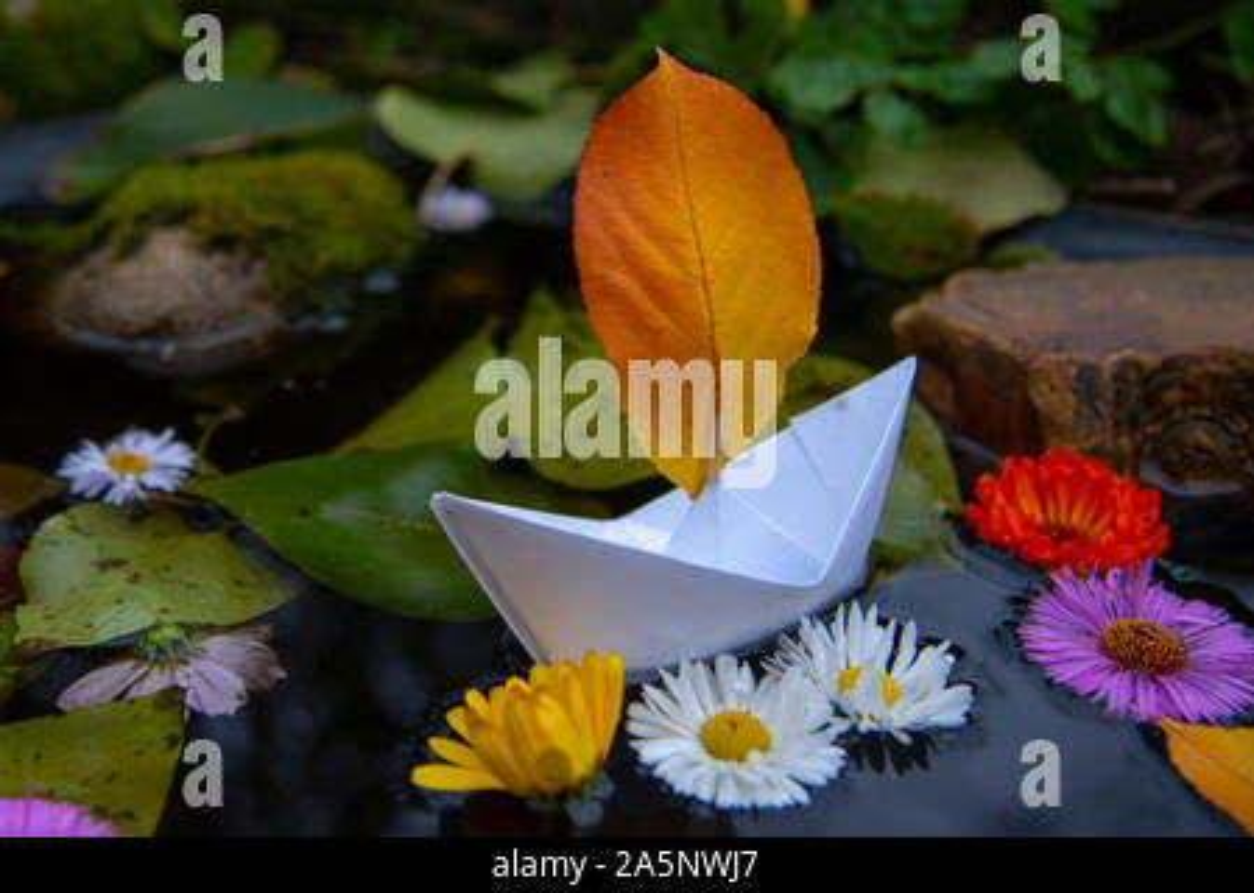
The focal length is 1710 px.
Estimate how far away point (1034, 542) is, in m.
0.376
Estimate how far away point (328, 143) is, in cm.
64.1
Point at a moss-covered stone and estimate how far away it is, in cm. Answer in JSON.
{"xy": [269, 216], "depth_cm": 56.7}
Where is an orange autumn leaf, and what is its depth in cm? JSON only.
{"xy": [694, 258], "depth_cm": 30.9}
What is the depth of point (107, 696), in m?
0.356
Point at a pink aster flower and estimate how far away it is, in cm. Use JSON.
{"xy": [185, 671], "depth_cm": 36.1}
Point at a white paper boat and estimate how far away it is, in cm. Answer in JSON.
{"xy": [699, 542], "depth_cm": 34.1}
